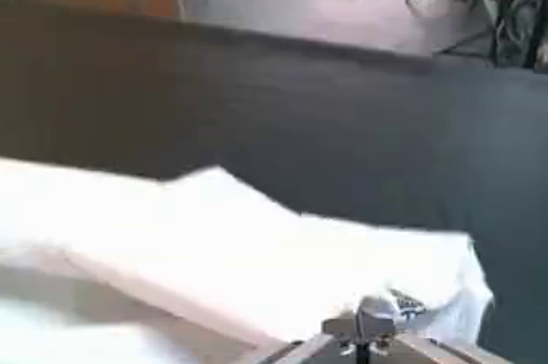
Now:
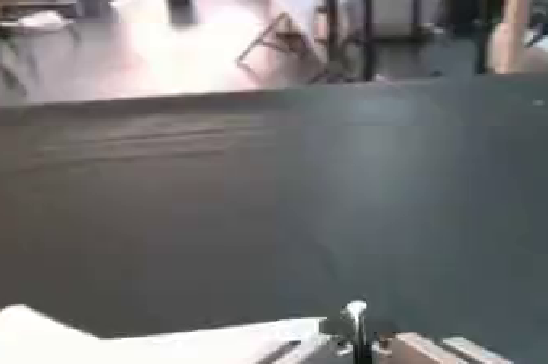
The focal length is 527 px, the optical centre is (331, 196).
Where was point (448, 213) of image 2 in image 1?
out of view
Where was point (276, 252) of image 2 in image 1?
[411, 198]
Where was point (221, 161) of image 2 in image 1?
[384, 117]
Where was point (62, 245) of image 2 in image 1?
[262, 154]
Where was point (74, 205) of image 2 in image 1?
[272, 126]
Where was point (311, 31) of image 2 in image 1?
out of view
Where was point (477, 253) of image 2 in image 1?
out of view
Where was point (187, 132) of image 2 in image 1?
[361, 85]
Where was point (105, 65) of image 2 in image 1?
out of view
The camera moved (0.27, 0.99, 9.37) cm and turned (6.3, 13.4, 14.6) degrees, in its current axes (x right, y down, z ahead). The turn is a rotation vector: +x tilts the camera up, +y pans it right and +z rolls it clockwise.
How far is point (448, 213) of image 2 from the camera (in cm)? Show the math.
In image 1: out of view, so can't triangulate
Estimated depth ≈ 30.1 cm
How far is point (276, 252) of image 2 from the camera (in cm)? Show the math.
In image 1: (411, 198)
Lens distortion: small
With the camera's turn undone = (411, 198) rotated by (-6.3, -13.4, -14.6) degrees = (294, 251)
Parallax in x = 294 - 276 = 18 px
Pixels from centre = 294 - 331 = -37 px
Depth = (focal length × move right - pixels from centre × move ahead) / parallax = (527 × 0.27 - (-37) × 9.37) / 18 = (142.29 - (-346.69)) / 18 = 488.98 / 18 = 27.2 cm
